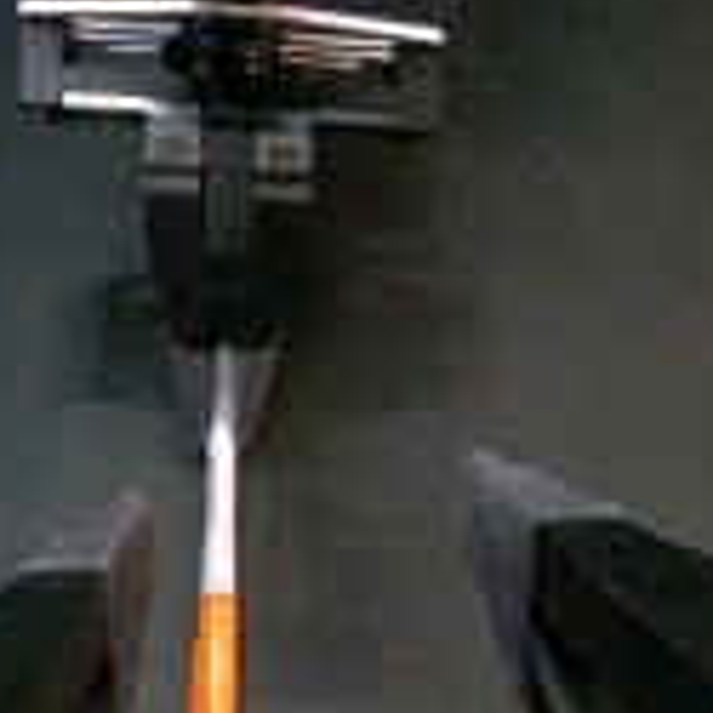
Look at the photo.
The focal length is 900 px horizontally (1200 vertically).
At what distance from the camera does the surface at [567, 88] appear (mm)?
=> It's roughly 485 mm from the lens.
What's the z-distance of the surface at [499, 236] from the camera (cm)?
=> I'd say 42.4 cm.
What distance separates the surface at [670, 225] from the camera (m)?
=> Estimated at 0.440 m.
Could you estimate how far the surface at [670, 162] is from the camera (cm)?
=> Roughly 46.3 cm from the viewpoint.
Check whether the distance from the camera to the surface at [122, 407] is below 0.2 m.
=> nope
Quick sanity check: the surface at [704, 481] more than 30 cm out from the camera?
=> yep
